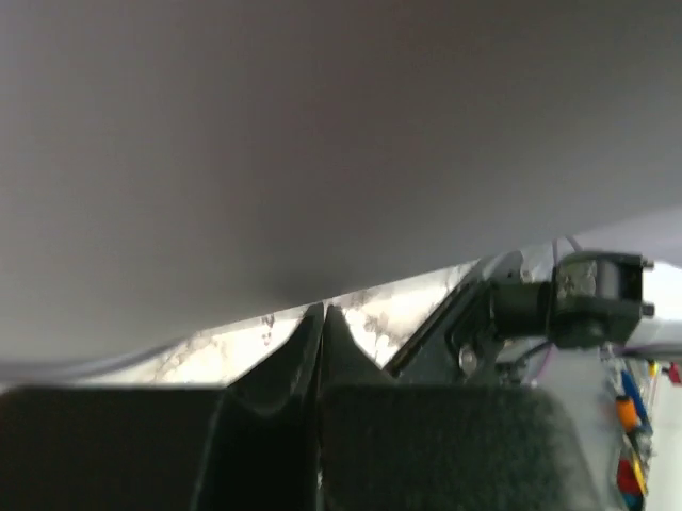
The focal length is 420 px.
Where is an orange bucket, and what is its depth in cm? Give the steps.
Position in the image: (626, 409)
Endpoints: (622, 396), (631, 429)
Apparent size = √((631 − 622)² + (429 − 396)²) = 34 px
Real size ≈ 5.4 cm
Depth = focal length × real size / apparent size = 420 × 5.4 / 34 = 66.7 cm
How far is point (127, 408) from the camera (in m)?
0.033
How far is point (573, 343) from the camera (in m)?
0.391
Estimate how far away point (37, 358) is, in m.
0.207
